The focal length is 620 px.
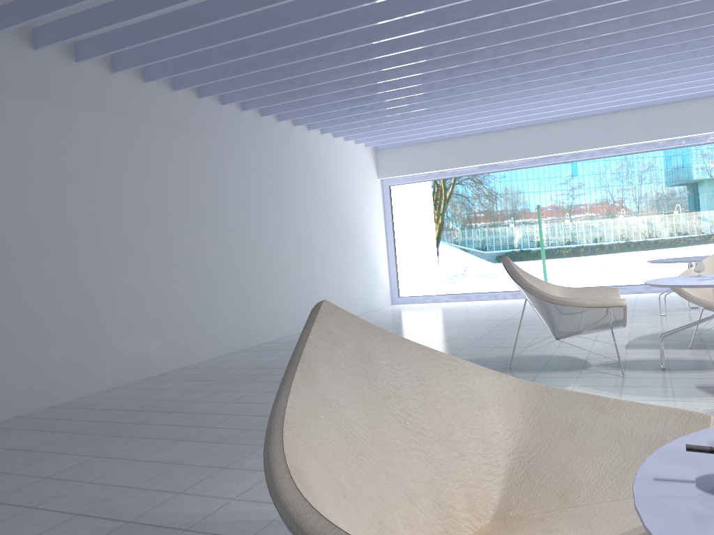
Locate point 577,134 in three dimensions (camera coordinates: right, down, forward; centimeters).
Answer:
(300, -181, 842)

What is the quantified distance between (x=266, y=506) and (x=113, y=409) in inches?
84.6

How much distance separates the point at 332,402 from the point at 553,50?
16.7 ft

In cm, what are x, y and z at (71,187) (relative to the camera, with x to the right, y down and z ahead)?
(-207, -58, 449)

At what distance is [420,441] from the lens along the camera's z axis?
1370 millimetres

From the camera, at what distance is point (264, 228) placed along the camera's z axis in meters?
6.72

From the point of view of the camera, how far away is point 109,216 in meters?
4.79

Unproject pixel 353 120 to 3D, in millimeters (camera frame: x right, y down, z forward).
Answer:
(-46, -1779, 7495)

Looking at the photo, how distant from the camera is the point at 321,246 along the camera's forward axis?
7857 millimetres

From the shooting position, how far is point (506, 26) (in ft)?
15.2

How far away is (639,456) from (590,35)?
457 cm

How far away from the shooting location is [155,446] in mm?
3040

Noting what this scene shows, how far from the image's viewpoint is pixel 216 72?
5334mm

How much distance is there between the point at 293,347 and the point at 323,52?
9.06 ft

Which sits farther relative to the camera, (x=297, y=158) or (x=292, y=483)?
(x=297, y=158)

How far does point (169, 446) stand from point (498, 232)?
853 centimetres

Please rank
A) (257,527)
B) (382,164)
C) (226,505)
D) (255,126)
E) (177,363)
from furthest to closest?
1. (382,164)
2. (255,126)
3. (177,363)
4. (226,505)
5. (257,527)

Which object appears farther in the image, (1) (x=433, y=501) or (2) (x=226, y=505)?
(2) (x=226, y=505)

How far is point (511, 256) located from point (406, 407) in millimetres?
9604

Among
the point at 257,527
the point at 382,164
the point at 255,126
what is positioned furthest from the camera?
the point at 382,164

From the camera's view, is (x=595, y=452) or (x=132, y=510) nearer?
(x=595, y=452)

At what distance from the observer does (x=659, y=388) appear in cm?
332

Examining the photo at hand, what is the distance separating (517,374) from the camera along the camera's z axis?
397cm
